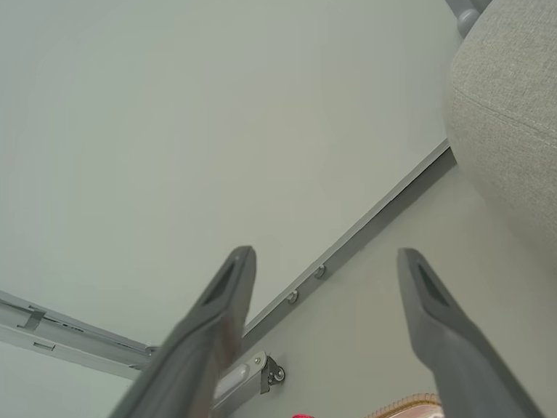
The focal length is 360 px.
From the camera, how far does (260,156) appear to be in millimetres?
651

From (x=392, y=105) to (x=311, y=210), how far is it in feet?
0.819

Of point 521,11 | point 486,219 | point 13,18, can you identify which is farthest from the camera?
point 486,219

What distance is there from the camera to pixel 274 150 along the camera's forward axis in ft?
2.124

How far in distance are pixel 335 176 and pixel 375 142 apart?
9.6cm

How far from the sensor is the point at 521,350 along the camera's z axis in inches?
17.05

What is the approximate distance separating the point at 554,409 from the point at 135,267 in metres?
0.734

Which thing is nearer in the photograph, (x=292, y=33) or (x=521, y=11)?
(x=521, y=11)

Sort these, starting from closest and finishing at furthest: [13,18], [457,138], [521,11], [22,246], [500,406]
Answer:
[500,406] → [521,11] → [457,138] → [13,18] → [22,246]

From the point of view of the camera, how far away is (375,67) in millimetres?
585

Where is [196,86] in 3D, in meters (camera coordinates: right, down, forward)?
(-0.127, -0.192, 0.582)

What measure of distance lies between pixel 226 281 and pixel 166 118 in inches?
21.97

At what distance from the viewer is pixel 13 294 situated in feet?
2.469

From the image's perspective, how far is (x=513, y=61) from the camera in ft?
0.835

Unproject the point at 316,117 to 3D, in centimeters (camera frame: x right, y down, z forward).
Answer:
(6.7, -15.8, 62.2)

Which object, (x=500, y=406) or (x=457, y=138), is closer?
(x=500, y=406)

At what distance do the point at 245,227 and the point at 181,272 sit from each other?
0.570 feet

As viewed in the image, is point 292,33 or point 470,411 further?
point 292,33

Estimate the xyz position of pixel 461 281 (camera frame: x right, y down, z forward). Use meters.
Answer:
(0.303, 0.120, 0.558)

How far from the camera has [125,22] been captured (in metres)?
0.530

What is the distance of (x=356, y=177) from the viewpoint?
0.689m

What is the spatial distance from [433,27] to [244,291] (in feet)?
2.013

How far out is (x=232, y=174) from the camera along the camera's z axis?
2.177 feet
